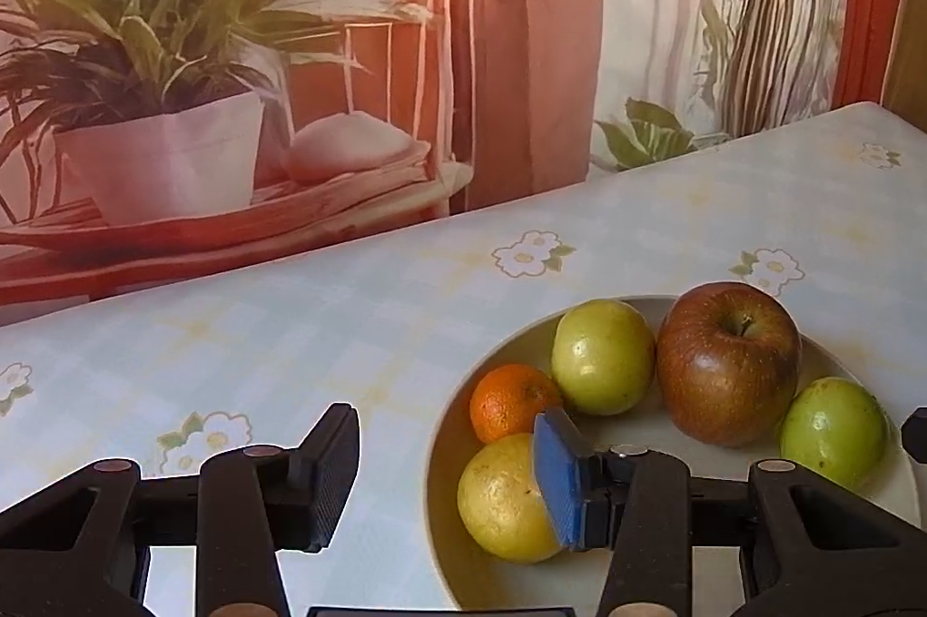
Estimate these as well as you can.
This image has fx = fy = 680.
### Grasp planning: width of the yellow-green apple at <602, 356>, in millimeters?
42 mm.

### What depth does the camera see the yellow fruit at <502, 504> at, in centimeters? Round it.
21 cm.

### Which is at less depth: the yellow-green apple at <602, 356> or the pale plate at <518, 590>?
The pale plate.

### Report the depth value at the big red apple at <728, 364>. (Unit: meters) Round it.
0.23 m.

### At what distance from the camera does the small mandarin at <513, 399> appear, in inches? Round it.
10 in.

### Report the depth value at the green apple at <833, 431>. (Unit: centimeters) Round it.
22 cm.

